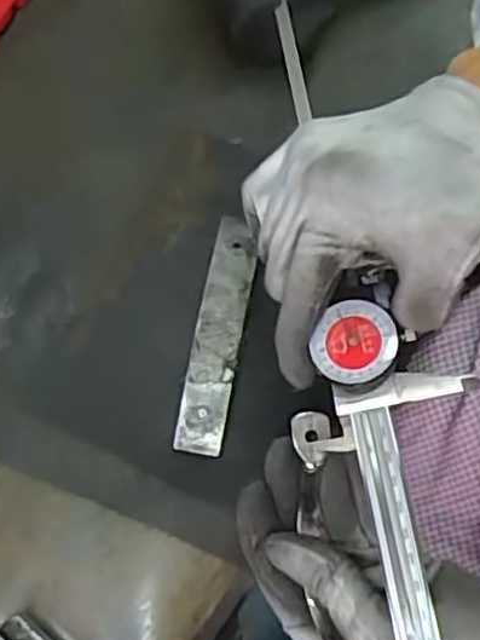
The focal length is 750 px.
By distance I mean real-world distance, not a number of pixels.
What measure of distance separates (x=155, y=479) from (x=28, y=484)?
2.78 inches

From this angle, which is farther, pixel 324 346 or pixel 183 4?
pixel 183 4

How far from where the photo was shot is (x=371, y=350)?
1.006ft

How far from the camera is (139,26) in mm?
522

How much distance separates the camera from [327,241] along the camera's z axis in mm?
293

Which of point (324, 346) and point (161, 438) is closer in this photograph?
point (324, 346)

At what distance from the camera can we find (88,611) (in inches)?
15.45

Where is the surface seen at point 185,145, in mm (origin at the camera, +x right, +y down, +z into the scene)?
(-35, -110, 479)

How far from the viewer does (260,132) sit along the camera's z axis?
486 mm

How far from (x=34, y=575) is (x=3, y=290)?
16.8cm

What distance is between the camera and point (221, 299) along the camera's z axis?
41.2 cm

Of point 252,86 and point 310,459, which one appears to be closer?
point 310,459

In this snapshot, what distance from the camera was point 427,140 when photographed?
0.956ft

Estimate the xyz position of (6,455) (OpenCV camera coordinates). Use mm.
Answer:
(-131, 76, 416)

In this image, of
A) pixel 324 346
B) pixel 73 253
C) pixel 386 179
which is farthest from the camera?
pixel 73 253

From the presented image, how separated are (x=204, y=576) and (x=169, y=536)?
0.093 feet

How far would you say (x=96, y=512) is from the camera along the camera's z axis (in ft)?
1.337

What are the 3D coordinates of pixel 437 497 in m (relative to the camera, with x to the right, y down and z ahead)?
(0.145, 0.132, 0.555)

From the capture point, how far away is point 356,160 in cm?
28.8

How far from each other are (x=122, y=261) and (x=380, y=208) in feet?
0.697

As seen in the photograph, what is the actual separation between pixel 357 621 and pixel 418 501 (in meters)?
0.284

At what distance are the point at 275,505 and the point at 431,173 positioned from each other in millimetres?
157

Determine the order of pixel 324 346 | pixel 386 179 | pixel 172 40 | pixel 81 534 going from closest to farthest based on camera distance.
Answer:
pixel 386 179 < pixel 324 346 < pixel 81 534 < pixel 172 40
